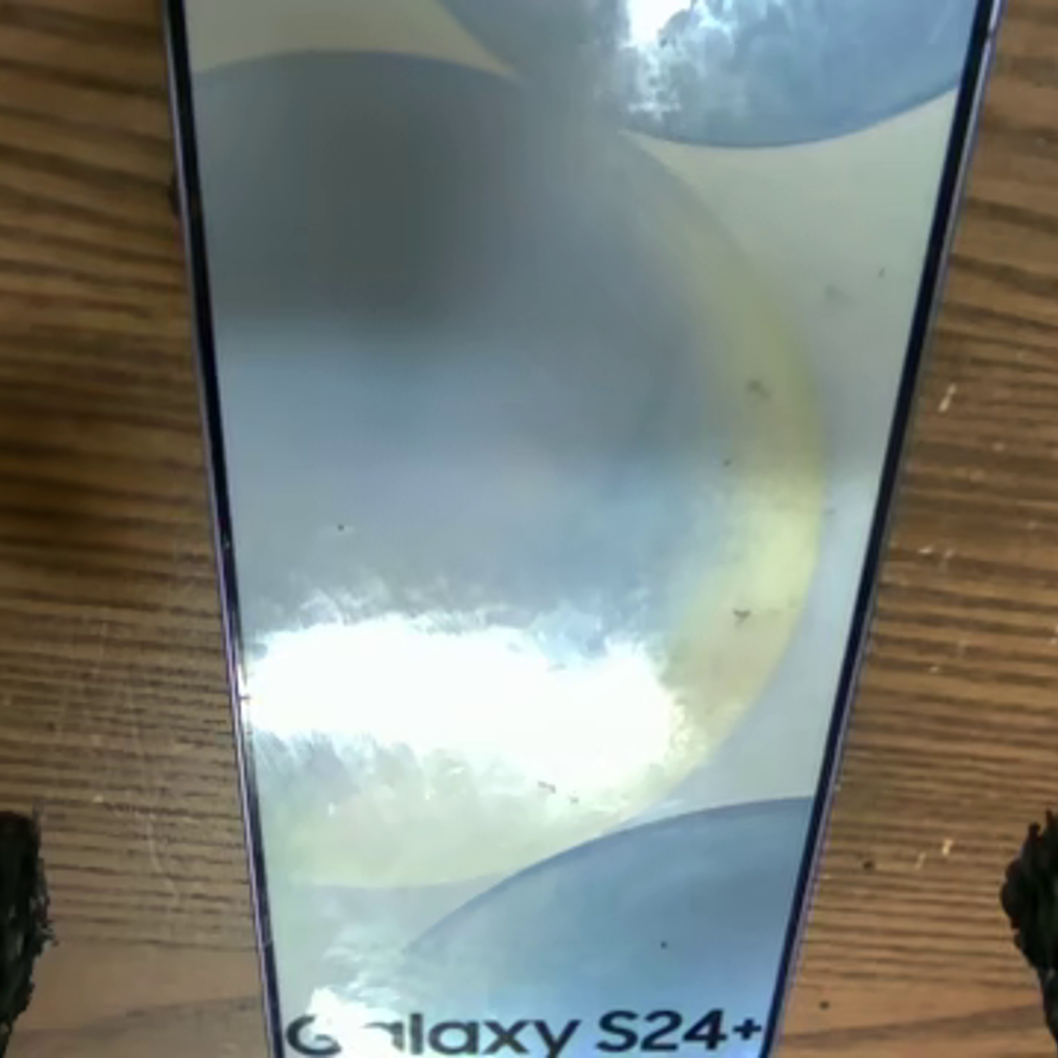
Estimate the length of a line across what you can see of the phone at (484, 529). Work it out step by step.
Real size ≈ 7.8 cm
Opposite edges: (218, 529), (883, 529)
Size in the image = 883 − 218 = 665 px
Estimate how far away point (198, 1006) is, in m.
0.14
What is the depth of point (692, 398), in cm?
10.5
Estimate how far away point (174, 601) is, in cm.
11.6
